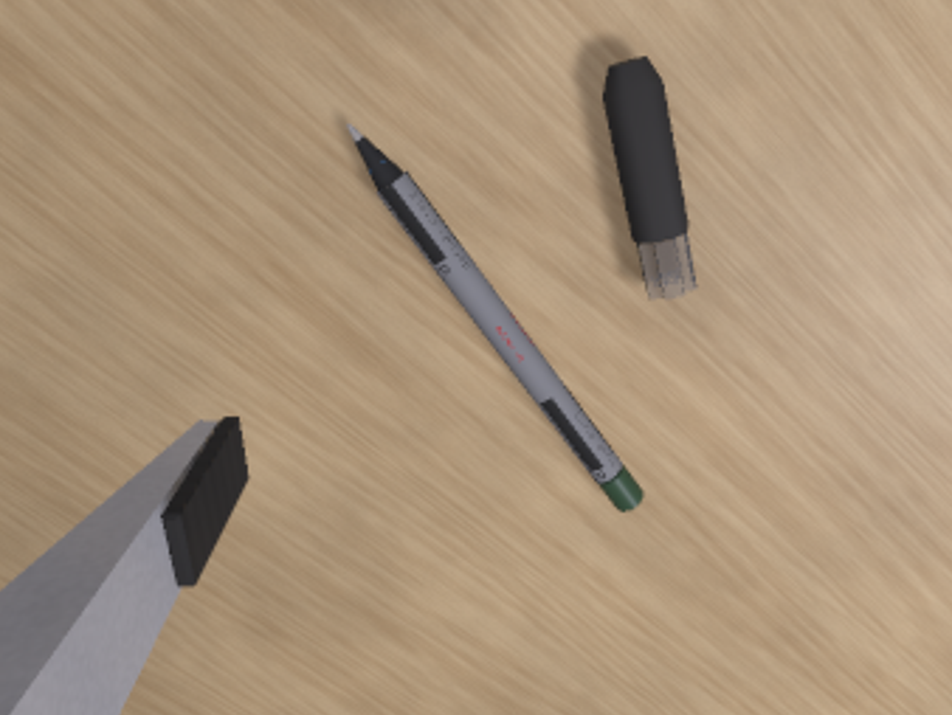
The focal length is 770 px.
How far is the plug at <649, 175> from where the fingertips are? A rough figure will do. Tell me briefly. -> 96 mm, roughly.
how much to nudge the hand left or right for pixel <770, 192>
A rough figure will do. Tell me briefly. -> Just about 46 mm right.
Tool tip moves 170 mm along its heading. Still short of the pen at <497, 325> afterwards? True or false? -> false
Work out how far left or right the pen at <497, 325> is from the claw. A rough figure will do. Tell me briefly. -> It's 20 mm left.
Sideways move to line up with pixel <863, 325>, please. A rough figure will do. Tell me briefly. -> 75 mm right, roughly.
